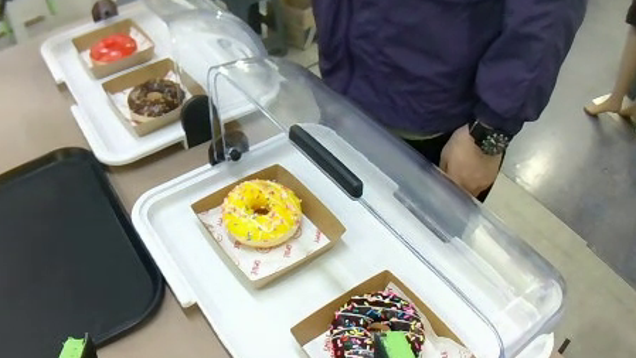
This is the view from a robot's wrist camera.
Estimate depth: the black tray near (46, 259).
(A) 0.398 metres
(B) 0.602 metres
(B)
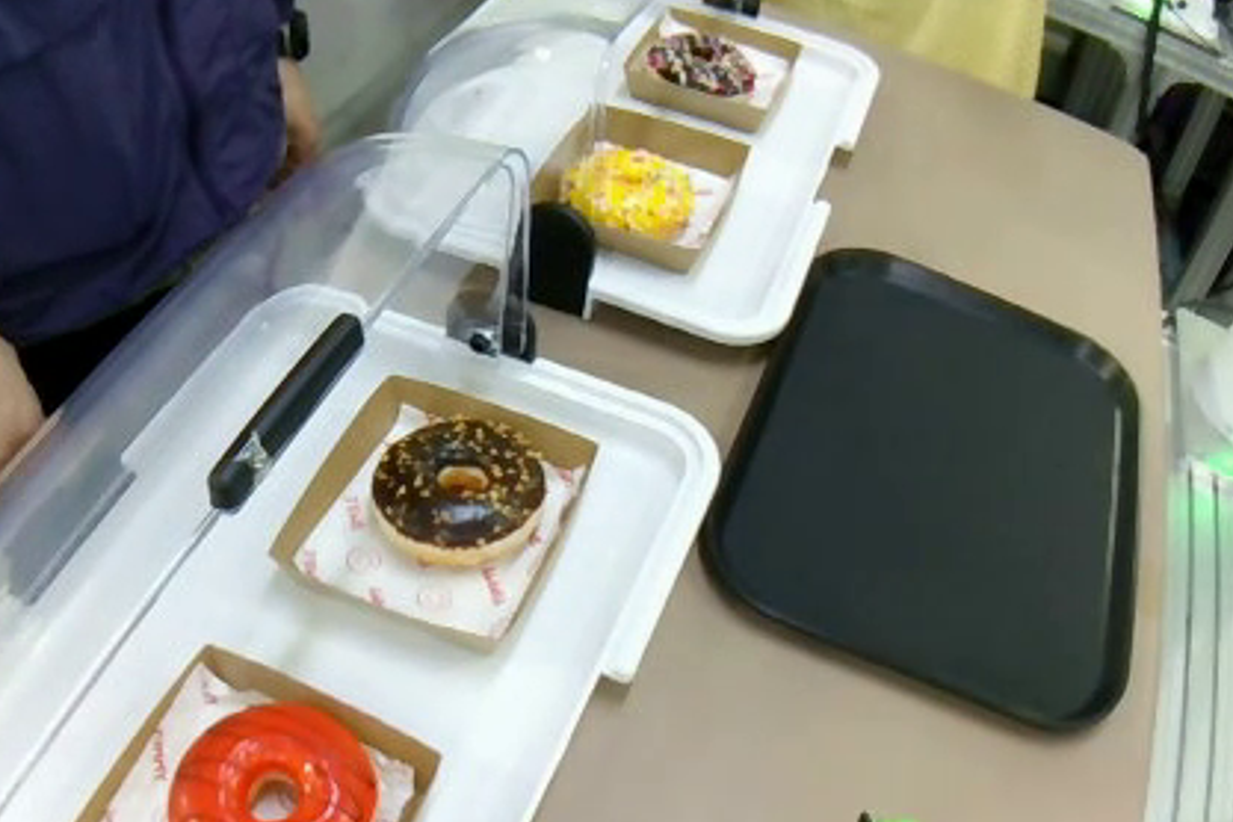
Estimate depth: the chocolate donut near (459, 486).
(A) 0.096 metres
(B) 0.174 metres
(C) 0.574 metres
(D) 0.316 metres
(C)
